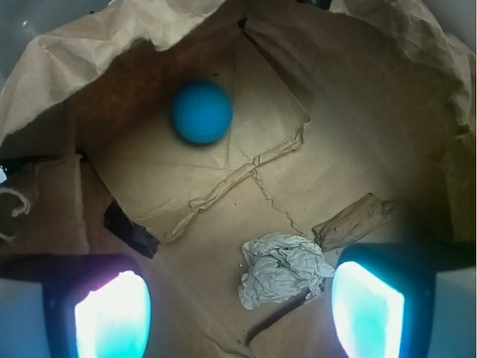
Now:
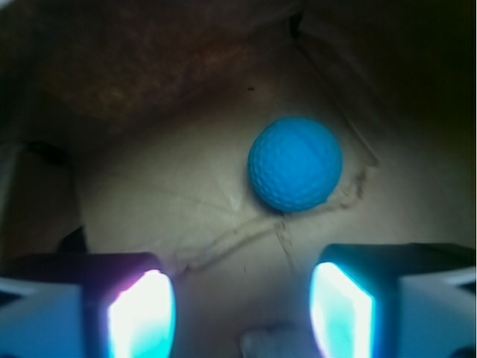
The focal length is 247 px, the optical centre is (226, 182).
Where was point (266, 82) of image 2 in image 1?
[226, 67]
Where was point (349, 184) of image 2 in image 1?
[295, 135]
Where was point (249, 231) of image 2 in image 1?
[234, 179]
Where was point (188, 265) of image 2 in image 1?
[199, 210]
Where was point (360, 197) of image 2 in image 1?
[303, 142]
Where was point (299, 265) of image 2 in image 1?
[270, 194]
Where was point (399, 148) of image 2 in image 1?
[325, 104]
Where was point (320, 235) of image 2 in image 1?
[280, 172]
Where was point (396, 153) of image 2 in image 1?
[324, 107]
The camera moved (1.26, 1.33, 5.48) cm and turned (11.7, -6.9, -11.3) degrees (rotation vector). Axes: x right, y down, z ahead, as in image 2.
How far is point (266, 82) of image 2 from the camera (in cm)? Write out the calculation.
In image 1: (226, 67)
Lens distortion: small
Corrected for the turn = (226, 67) rotated by (-11.7, 6.9, 11.3) degrees = (271, 127)
Shift in y = 127 - 82 = 45 px
Pixels from centre = 127 - 182 = -55 px
Depth = (focal length * move down - pixels from centre * move ahead) / shift = (247 * 1.33 - (-55) * 5.48) / 45 = (328.51 - (-301.4)) / 45 = 629.91 / 45 = 14.0 cm
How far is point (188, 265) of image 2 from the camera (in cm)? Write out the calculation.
In image 1: (199, 210)
Lens distortion: small
Corrected for the turn = (199, 210) rotated by (-11.7, 6.9, 11.3) degrees = (218, 259)
Shift in x = 218 - 188 = 30 px
Pixels from centre = 218 - 226 = -8 px
Depth = (focal length * move right - pixels from centre * move ahead) / shift = (247 * 1.26 - (-8) * 5.48) / 30 = (311.22 - (-43.84)) / 30 = 355.06 / 30 = 11.8 cm
